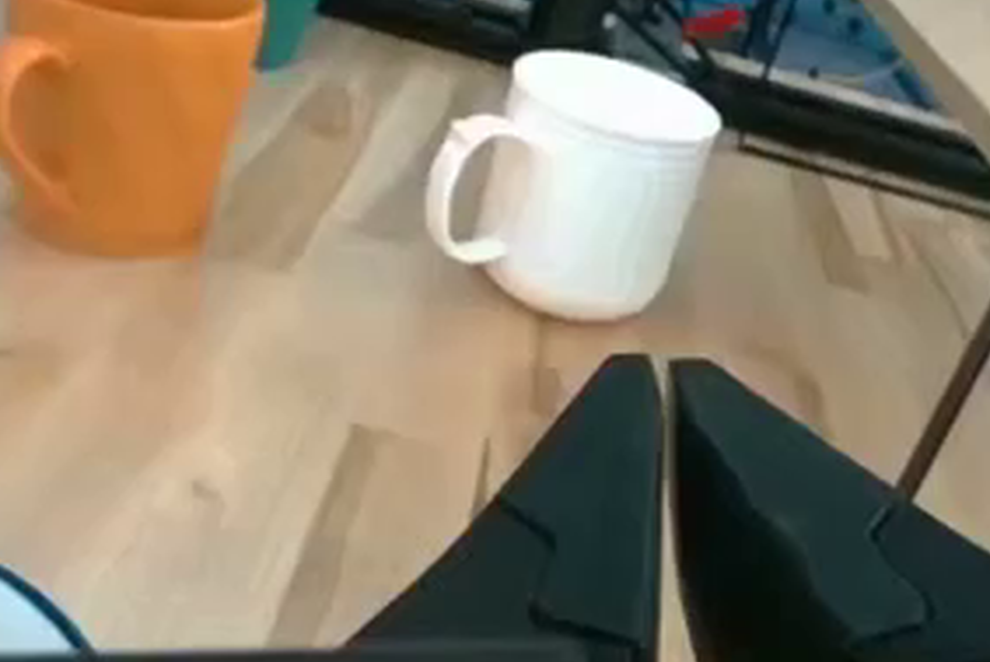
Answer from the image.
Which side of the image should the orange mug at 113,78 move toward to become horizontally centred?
Right
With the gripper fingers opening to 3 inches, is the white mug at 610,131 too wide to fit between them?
Yep
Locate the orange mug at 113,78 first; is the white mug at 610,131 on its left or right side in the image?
Right
